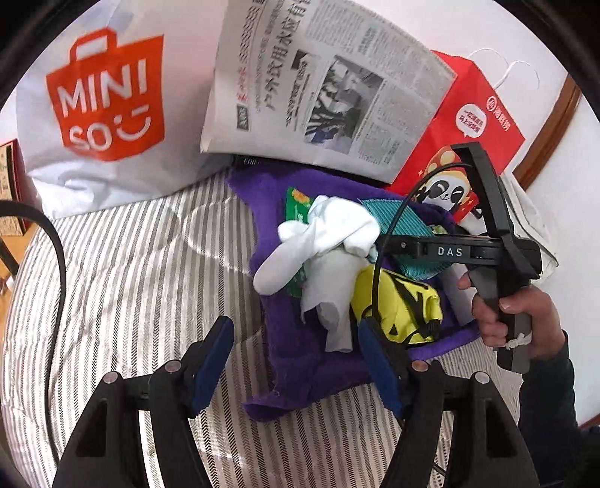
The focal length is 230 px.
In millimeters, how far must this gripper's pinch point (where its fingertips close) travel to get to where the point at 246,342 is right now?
46

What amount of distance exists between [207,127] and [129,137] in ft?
0.19

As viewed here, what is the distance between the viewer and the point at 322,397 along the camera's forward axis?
120 mm

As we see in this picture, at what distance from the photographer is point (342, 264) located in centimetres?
17.0

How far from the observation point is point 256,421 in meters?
0.12

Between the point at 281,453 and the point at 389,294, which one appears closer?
the point at 281,453

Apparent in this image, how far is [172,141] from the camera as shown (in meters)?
0.14

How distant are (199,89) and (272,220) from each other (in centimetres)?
11.6

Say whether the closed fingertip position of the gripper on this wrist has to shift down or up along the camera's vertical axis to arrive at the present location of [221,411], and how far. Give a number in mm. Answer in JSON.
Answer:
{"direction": "down", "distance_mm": 60}

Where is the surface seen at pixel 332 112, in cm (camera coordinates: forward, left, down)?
(19.8, -3.7, -15.1)

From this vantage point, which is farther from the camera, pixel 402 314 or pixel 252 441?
pixel 402 314

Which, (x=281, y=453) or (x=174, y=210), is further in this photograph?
(x=174, y=210)

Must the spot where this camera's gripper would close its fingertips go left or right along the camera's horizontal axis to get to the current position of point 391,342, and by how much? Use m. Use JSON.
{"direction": "right", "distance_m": 0.041}

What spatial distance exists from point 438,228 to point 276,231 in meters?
0.26

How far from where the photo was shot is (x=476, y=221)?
0.36 meters

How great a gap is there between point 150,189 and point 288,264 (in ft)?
0.50

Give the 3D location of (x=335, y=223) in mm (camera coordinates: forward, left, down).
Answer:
(169, -29, -28)

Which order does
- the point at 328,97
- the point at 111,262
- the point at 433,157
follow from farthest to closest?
1. the point at 433,157
2. the point at 328,97
3. the point at 111,262

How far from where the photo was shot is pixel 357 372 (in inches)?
4.94

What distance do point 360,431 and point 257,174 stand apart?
23.7 centimetres

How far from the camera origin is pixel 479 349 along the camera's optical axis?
0.756 ft

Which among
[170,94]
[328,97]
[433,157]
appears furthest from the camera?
[433,157]

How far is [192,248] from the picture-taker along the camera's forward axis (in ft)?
0.59

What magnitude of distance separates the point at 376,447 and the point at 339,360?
9.1 cm

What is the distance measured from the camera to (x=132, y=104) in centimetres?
9.0

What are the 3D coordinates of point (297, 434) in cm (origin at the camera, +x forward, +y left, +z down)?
(12.1, 0.0, 11.6)

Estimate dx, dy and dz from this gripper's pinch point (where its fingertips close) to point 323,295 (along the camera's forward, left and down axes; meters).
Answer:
(0.014, -0.017, -0.013)
